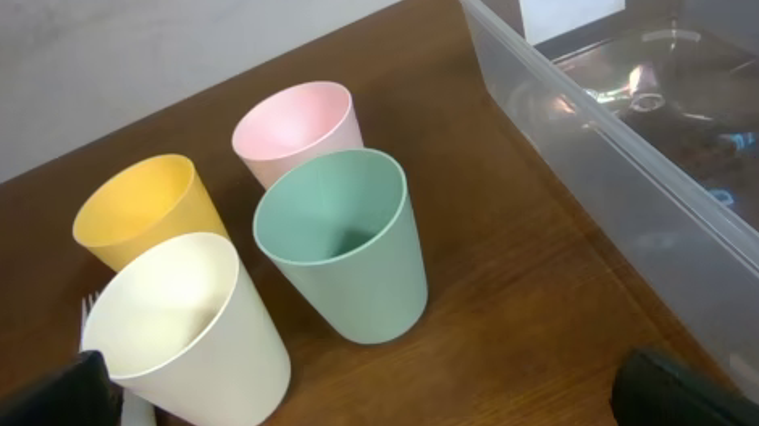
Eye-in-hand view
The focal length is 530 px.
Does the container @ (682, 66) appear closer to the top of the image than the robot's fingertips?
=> yes
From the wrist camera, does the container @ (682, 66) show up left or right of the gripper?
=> right
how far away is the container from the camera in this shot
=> roughly 36.6 cm
